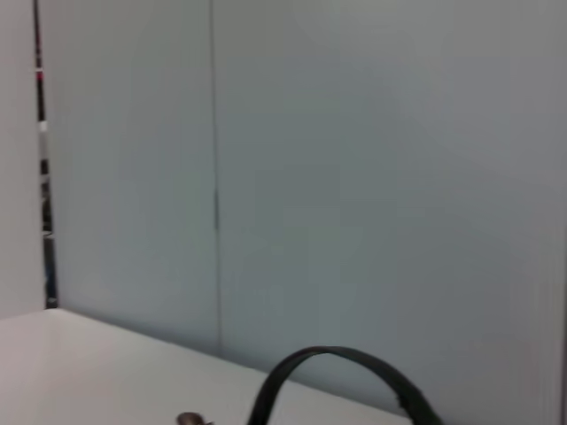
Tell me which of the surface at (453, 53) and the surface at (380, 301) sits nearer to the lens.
the surface at (453, 53)
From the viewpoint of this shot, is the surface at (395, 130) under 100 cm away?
yes
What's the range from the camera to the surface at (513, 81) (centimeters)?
approx. 42.7 cm
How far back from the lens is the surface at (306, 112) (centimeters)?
approx. 55.9 cm
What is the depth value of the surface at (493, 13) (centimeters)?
approx. 43.1 cm
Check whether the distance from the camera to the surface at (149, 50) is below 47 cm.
no
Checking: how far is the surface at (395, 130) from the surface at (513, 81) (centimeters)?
approx. 10.8 cm
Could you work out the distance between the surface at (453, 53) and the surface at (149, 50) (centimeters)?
approx. 41.7 cm
